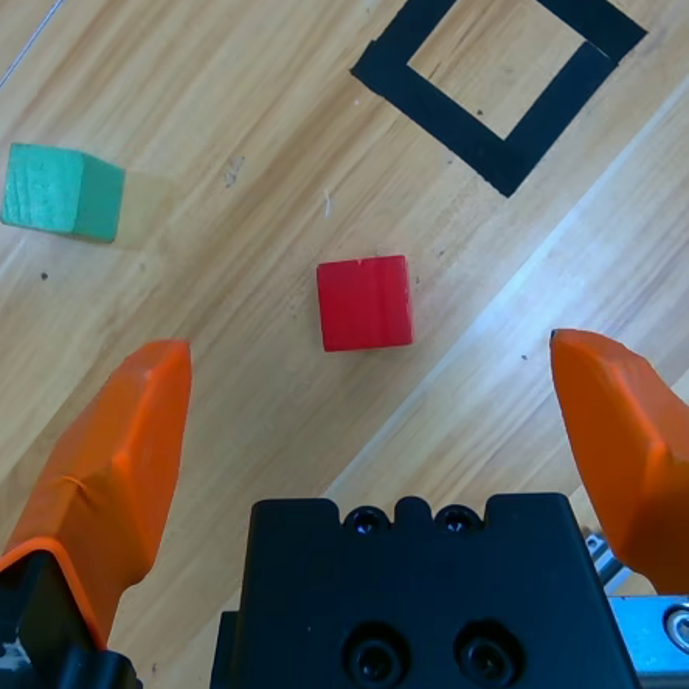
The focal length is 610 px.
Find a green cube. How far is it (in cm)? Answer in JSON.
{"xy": [64, 193], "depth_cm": 29.1}
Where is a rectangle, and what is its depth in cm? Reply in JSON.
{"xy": [436, 131], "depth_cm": 30.5}
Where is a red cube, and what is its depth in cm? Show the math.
Location: (365, 303)
Edge pixels: (318, 307), (409, 300)
Size in pixels = √((409 − 318)² + (307 − 300)²) = 91 px
Real size ≈ 4.1 cm
Distance = focal length × real size / size in pixels = 610 × 4.1 / 91 = 27.5 cm
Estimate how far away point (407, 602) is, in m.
0.07
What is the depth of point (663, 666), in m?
0.06
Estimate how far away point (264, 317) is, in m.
0.32
